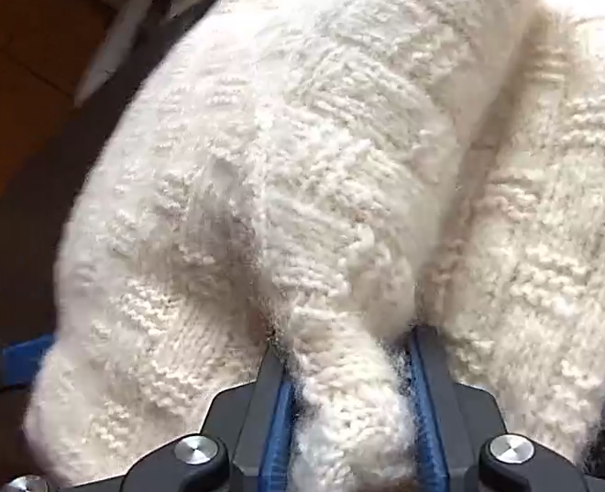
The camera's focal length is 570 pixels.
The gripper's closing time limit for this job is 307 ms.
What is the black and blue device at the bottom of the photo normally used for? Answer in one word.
Gripping

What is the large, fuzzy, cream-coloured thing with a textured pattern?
It is a piece of knitted fabric that looks like a sweater.

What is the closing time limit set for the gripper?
307 ms

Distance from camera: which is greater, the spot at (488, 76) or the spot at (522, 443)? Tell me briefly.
The spot at (488, 76) is the more distant one.

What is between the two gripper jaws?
A bunched-up part of the cream knitted fabric is between the jaws.

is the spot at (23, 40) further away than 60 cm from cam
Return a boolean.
true

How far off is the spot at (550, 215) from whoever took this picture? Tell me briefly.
It's about 11.8 cm away.

